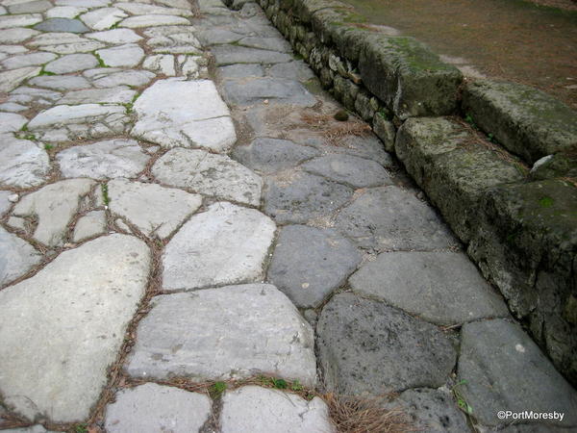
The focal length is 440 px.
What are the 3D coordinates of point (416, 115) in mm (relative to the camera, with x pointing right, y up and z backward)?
(728, 570, -2516)

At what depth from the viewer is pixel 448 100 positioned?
8.18ft

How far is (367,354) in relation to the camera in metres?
1.56

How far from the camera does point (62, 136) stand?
2.78 m

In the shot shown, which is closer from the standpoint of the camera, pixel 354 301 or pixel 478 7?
pixel 354 301

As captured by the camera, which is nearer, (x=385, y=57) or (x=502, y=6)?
(x=385, y=57)

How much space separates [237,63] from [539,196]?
3.01 metres

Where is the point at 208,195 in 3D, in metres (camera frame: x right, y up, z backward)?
(-0.42, 0.11, -2.30)

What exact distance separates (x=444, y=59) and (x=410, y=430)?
2339mm

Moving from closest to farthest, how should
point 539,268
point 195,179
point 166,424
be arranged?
point 166,424
point 539,268
point 195,179

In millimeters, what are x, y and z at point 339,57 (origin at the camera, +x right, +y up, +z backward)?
(386, 1193, -3324)

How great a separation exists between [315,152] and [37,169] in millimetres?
1578

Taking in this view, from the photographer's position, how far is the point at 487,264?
187 centimetres

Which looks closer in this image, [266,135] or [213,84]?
[266,135]

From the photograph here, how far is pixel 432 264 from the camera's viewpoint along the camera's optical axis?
195 cm

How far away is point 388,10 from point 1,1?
472 cm

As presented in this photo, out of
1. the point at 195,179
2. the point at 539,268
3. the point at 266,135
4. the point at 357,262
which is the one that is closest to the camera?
the point at 539,268

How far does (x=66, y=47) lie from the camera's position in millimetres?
4219

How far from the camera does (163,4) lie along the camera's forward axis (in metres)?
5.59

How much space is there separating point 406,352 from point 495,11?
10.8 feet

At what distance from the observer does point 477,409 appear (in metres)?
1.42

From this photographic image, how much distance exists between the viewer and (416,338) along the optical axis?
1623mm

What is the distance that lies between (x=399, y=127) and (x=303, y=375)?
1650mm
